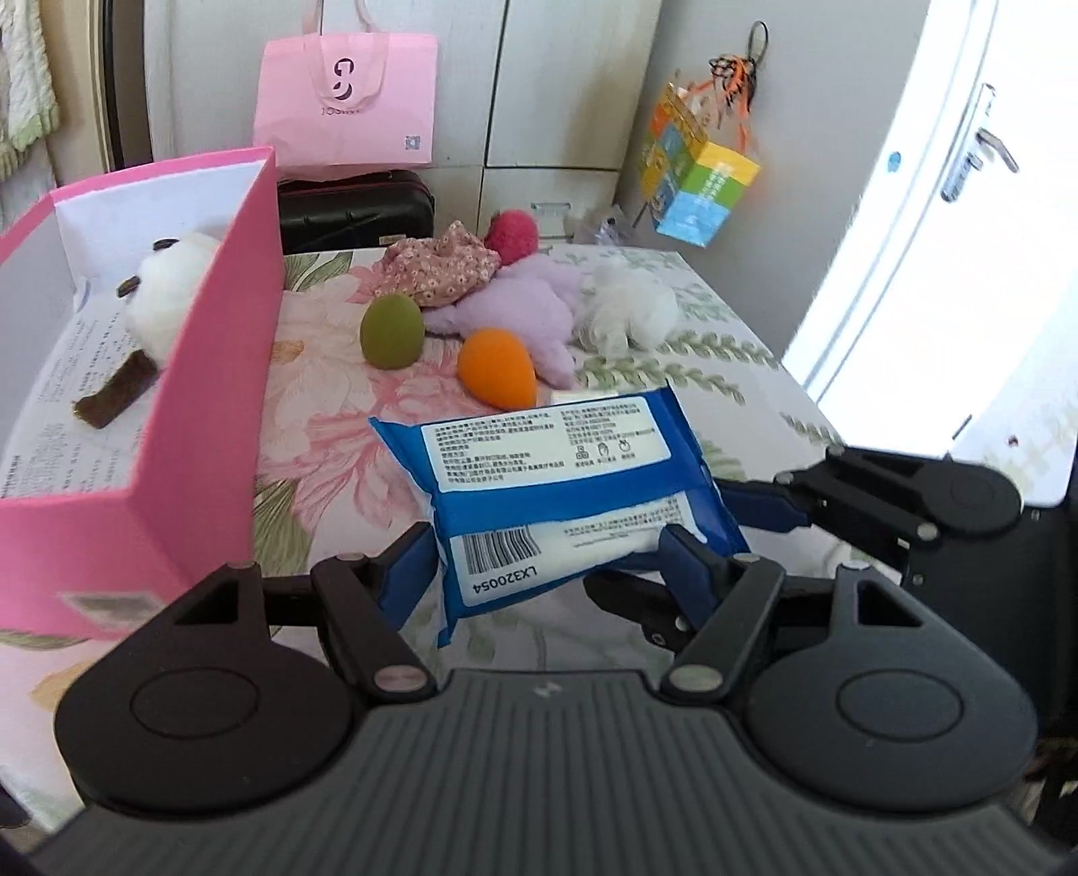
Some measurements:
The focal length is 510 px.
Question: If you scatter-plot the objects' pixel coordinates on matplotlib's default y-up axes without inverting them, which of the blue wipes pack @ column 540, row 497 or the white plush toy @ column 630, row 308 is plotted higher?
Answer: The blue wipes pack.

Question: Raising the minimum range of a depth filter until one of the white plush toy @ column 630, row 308 or the blue wipes pack @ column 540, row 497 is dropped, which goes first?
Answer: The blue wipes pack.

Question: A shout from the camera bounces off each object. Which of the blue wipes pack @ column 540, row 497 or the white plush toy @ column 630, row 308 sends its echo back slower?
Answer: The white plush toy.

Question: If you spun the picture half a turn, which of the blue wipes pack @ column 540, row 497 or the white plush toy @ column 630, row 308 would sit lower in the frame?
Answer: The white plush toy.

